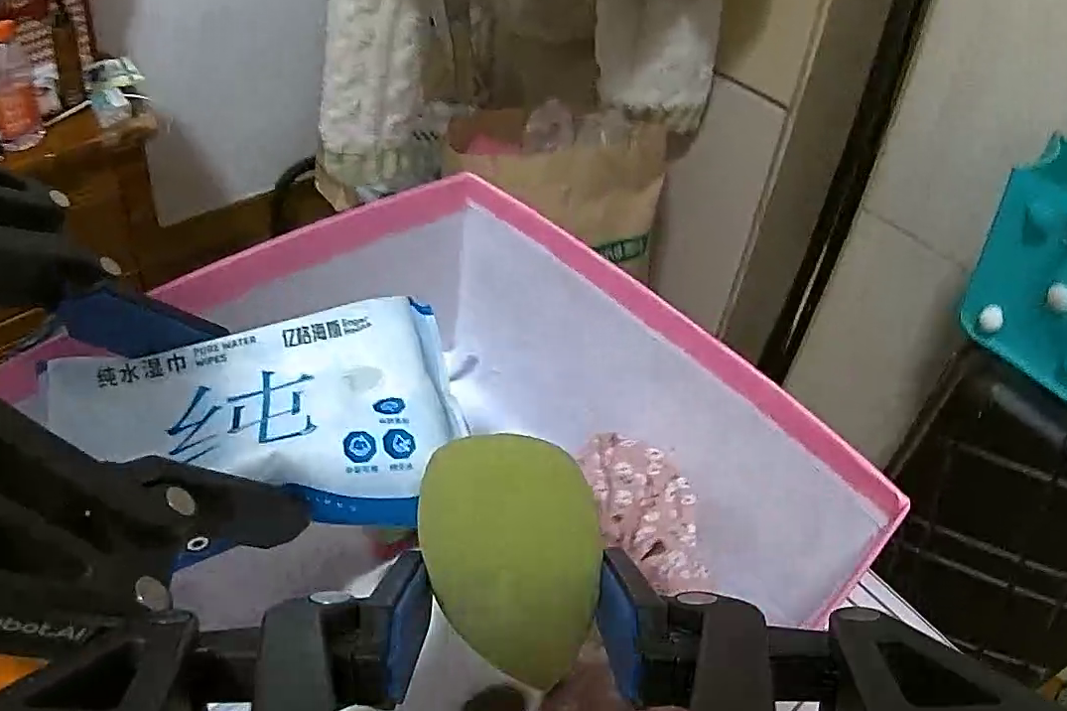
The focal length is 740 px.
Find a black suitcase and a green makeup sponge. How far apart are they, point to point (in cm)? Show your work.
Black suitcase: at (1036, 532), depth: about 61.4 cm
Green makeup sponge: at (507, 514), depth: about 14.3 cm
Difference across the image: about 55.4 cm
Depth difference = 61.4 - 14.3 = 47.1 cm
Distance = sqrt(difference across the image^2 + depth difference^2) = sqrt(55.4^2 + 47.1^2) = 72.7 cm
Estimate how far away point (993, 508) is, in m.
0.64
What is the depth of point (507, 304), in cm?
29.2
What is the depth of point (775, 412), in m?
0.21
